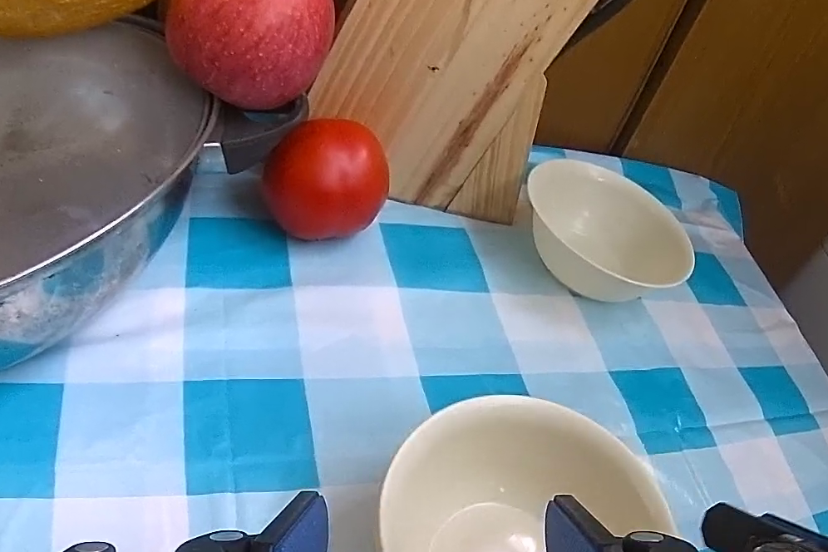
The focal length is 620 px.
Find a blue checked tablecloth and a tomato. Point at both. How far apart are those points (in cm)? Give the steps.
Blue checked tablecloth: pixel (110, 435), depth ≈ 23.4 cm
Tomato: pixel (326, 177), depth ≈ 30.2 cm
Offset across the image ≈ 14.8 cm
Depth offset = 30.2 - 23.4 = 6.8 cm
Total distance = sqrt(offset across the image^2 + depth offset^2) = sqrt(14.8^2 + 6.8^2) = 16.3 cm
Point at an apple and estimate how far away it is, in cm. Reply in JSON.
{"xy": [251, 23], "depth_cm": 22.5}
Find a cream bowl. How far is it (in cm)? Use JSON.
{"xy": [509, 468], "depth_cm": 25.2}
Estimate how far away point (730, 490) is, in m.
0.315
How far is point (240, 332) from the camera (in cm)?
28.6
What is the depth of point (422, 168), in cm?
36.7
